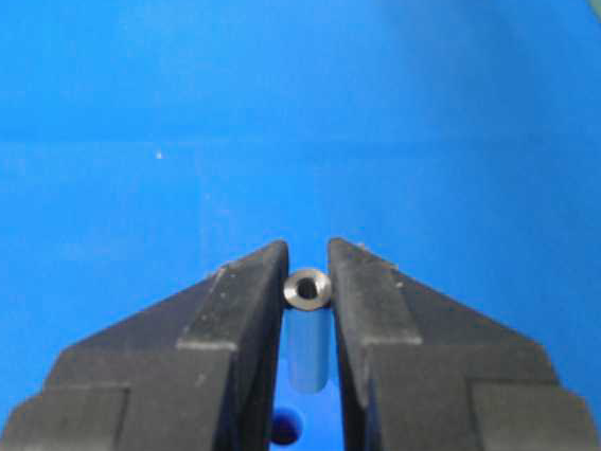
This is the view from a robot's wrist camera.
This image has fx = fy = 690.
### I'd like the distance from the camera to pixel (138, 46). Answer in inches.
16 in.

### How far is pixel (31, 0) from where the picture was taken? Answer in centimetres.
That's 41 cm.

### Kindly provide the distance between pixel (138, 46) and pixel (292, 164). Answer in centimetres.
Looks like 12 cm.

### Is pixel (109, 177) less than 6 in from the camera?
no

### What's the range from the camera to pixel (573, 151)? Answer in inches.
Roughly 15 in.

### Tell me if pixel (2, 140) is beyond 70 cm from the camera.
no

